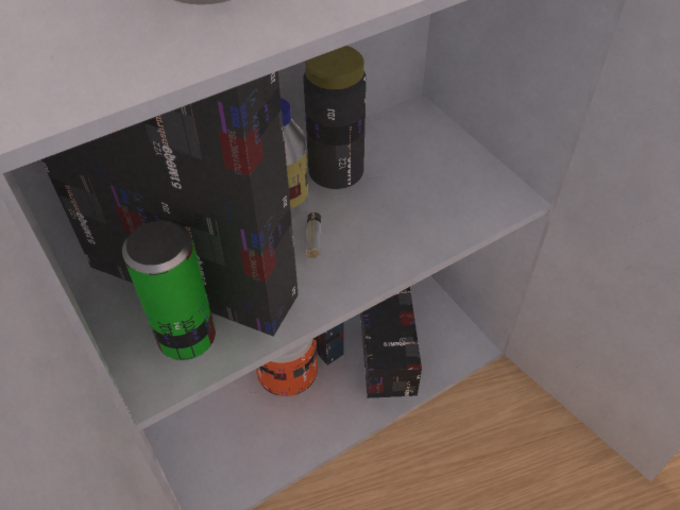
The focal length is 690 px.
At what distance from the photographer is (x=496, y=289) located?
2.960ft

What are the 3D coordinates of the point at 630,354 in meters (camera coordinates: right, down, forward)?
(0.324, 0.111, 0.763)

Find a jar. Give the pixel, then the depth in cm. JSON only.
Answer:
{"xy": [336, 117], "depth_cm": 66.6}

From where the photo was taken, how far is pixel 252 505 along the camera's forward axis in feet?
2.722

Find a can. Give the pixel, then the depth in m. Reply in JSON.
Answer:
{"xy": [170, 288], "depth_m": 0.529}

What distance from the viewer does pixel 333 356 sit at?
945 mm

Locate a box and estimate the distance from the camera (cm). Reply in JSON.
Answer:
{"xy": [391, 347], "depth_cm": 88.5}

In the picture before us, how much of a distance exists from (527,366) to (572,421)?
3.56 inches

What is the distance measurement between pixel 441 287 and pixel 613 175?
41.8 cm

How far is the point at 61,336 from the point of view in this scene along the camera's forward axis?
0.415 metres

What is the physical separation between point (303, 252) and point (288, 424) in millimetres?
305

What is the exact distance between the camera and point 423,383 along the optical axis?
0.934 meters

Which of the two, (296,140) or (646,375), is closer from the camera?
(296,140)

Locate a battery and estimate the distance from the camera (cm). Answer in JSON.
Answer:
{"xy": [313, 235], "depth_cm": 68.8}

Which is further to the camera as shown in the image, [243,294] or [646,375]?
[646,375]

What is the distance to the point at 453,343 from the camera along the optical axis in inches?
38.34

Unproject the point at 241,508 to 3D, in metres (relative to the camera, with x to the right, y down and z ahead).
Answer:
(-0.119, 0.306, 0.827)

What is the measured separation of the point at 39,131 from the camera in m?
0.354

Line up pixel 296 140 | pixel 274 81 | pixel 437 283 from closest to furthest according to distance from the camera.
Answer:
1. pixel 274 81
2. pixel 296 140
3. pixel 437 283

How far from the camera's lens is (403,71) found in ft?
2.659

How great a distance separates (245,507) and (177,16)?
607mm
